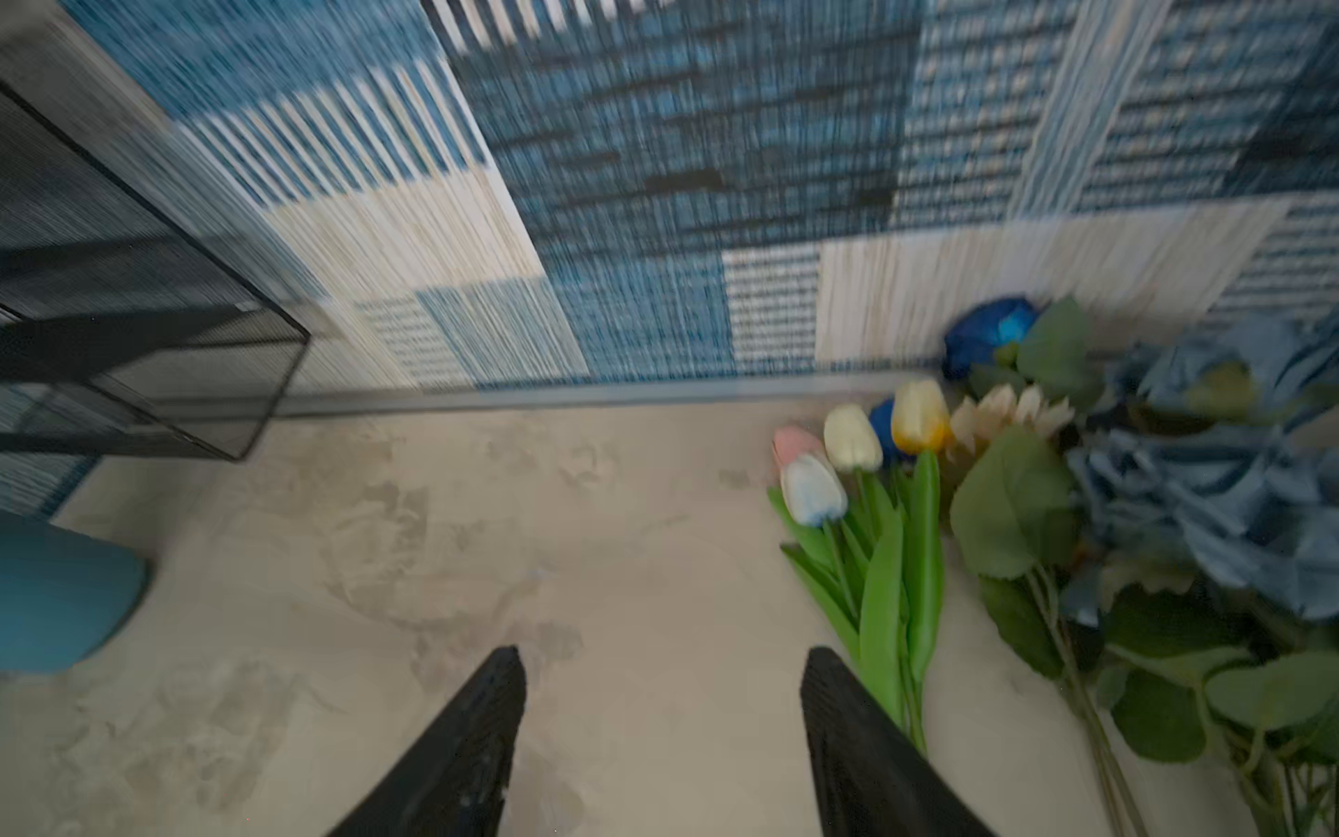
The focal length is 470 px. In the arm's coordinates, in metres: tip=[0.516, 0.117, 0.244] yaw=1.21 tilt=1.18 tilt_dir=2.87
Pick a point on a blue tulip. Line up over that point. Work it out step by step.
Blue tulip: pixel (997, 323)
Spot straight below the gripper: (745, 780)
Error right in the picture ≈ 0.203 m
Error up in the picture ≈ 0.224 m
Picture right, in the arm's axes = (cos(yaw), sin(yaw)) = (cos(1.21), sin(1.21)) = (0.353, 0.936)
Picture up, in the arm's axes = (-sin(yaw), cos(yaw)) = (-0.936, 0.353)
Move = error right · picture right + error up · picture up = 0.203 · (0.353, 0.936) + 0.224 · (-0.936, 0.353) = (-0.138, 0.269) m
New position = tip + move = (0.516, 0.117) + (-0.138, 0.269) = (0.378, 0.386) m
Distance to move = √((-0.138)² + 0.269²) = 0.302 m
Lined up before the move (within 0.02 m)? 0.302 ≥ 0.02, so no
